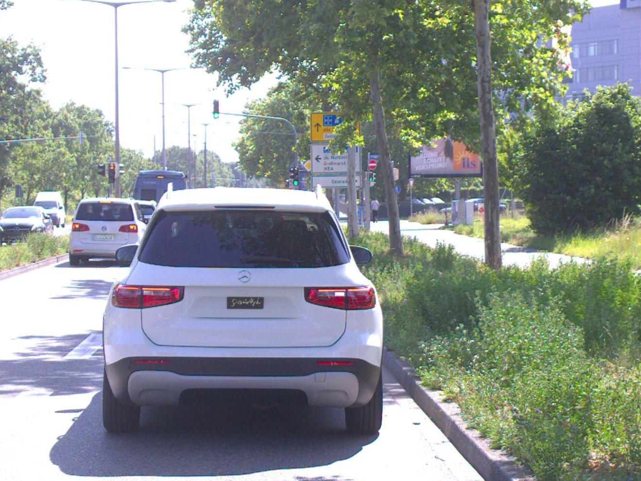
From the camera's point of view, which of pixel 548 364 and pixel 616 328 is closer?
pixel 548 364

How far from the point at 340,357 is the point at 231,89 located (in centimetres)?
5693

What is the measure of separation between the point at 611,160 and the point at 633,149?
2.75ft

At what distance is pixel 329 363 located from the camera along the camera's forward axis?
33.4 feet

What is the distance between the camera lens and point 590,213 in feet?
180

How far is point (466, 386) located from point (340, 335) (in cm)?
138

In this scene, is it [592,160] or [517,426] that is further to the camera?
[592,160]

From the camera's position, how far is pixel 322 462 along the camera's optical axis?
33.0 feet

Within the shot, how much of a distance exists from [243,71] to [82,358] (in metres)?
49.2

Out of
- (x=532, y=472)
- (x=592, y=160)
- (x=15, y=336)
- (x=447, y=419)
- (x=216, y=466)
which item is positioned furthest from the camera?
(x=592, y=160)

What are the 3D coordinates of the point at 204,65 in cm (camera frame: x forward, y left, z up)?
(6591, 458, 687)

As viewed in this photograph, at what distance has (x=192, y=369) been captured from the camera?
1011 centimetres

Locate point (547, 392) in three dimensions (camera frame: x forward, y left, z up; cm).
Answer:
(989, -134, -89)

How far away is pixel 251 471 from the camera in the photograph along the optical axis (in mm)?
9614

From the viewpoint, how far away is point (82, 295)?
27115mm

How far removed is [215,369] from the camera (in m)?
10.1

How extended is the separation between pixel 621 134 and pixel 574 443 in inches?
1872

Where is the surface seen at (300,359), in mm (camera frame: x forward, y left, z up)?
(10166, 125, -720)

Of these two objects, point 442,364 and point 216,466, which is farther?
point 442,364

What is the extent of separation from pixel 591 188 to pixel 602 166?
3.72 ft

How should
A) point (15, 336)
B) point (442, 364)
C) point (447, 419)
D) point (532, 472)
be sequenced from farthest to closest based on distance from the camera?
point (15, 336)
point (442, 364)
point (447, 419)
point (532, 472)

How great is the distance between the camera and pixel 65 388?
1368 cm

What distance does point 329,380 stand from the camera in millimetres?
10170
